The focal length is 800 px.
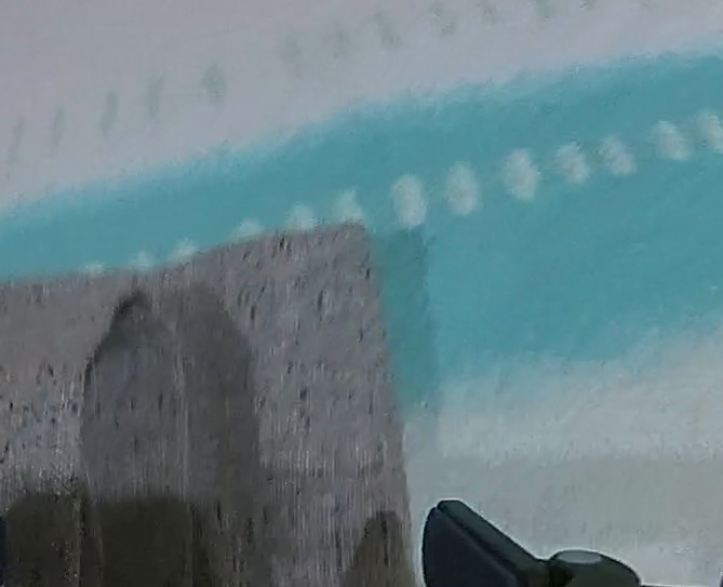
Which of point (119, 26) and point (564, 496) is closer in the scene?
point (564, 496)

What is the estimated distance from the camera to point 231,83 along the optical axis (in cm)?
28.9

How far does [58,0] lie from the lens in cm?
33.2

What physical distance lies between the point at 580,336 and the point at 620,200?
0.166ft

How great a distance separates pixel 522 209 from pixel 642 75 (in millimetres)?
78

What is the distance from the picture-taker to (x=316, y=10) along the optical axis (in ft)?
1.00

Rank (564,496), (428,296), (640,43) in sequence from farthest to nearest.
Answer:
(640,43) → (428,296) → (564,496)

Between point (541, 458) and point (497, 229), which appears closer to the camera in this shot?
point (541, 458)

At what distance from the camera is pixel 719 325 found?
0.713 ft

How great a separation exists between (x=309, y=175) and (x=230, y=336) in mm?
77

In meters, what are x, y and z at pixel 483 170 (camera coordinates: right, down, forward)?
(0.040, -0.039, 0.254)

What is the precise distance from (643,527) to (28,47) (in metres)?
0.30

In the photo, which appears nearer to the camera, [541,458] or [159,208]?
[541,458]

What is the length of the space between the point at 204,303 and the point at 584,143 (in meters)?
0.14

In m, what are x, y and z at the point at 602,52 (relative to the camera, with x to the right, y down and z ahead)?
(0.091, -0.088, 0.276)

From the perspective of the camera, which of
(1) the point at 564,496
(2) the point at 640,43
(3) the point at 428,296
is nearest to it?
(1) the point at 564,496

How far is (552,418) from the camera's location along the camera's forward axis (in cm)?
20.9

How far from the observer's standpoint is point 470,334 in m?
0.23

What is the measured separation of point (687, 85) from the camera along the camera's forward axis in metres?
0.27

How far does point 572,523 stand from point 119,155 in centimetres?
19.6

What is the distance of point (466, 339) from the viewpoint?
0.22 meters

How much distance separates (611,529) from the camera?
0.628 feet

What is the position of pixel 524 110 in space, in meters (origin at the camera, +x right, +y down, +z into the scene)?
(0.057, -0.062, 0.266)
